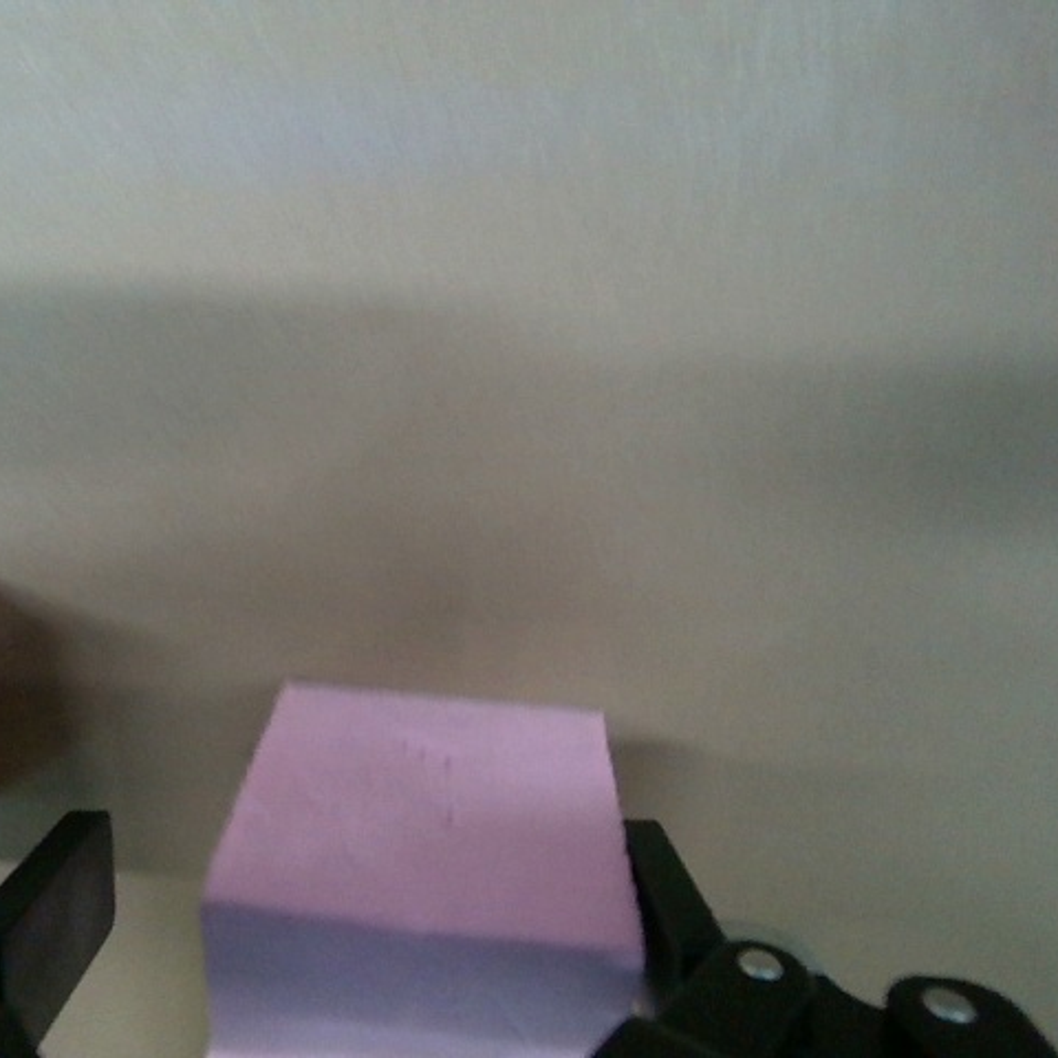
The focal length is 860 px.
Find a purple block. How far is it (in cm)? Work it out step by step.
Position in the image: (419, 882)
Edge pixels: (210, 871), (629, 871)
Size in pixels = 629 - 210 = 419 px
Actual size ≈ 6.3 cm
Distance = focal length × actual size / size in pixels = 860 × 6.3 / 419 = 12.9 cm
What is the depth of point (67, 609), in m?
0.166
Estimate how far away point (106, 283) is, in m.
0.144
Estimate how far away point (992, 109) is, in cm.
12.2
